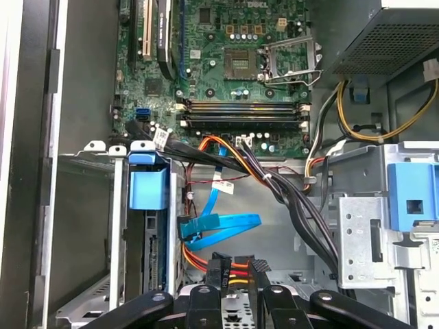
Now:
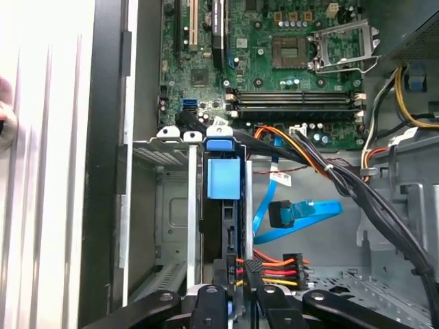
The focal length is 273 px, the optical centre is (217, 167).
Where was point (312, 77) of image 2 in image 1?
[262, 88]
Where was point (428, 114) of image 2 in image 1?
[371, 125]
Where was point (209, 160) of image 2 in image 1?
[132, 172]
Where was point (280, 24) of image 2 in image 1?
[232, 36]
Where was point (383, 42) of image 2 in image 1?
[324, 57]
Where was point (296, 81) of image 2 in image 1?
[246, 92]
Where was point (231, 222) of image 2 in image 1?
[153, 231]
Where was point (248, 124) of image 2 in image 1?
[198, 133]
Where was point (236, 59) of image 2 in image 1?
[188, 70]
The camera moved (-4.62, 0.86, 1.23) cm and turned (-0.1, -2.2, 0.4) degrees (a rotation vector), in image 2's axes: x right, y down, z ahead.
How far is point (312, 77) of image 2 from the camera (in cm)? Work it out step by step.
Match in image 1: (262, 88)
Lens distortion: small
Corrected for the turn = (262, 88) rotated by (0.1, 2.2, -0.4) degrees = (272, 87)
Disparity in x = 272 - 312 = -40 px
Pixels from centre = 272 - 217 = 55 px
Depth = (focal length * move right - pixels from centre * move ahead) / disparity = (273 * (-4.62) - 55 * 1.23) / (-40) = (-1261.26 - 67.65) / (-40) = -1328.91 / (-40) = 33.2 cm
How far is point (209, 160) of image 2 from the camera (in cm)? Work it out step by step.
Match in image 1: (132, 172)
Lens distortion: small
Corrected for the turn = (132, 172) rotated by (0.1, 2.2, -0.4) degrees = (143, 172)
Disparity in x = 143 - 209 = -66 px
Pixels from centre = 143 - 217 = -74 px
Depth = (focal length * move right - pixels from centre * move ahead) / disparity = (273 * (-4.62) - (-74) * 1.23) / (-66) = (-1261.26 - (-91.02)) / (-66) = -1170.24 / (-66) = 17.7 cm
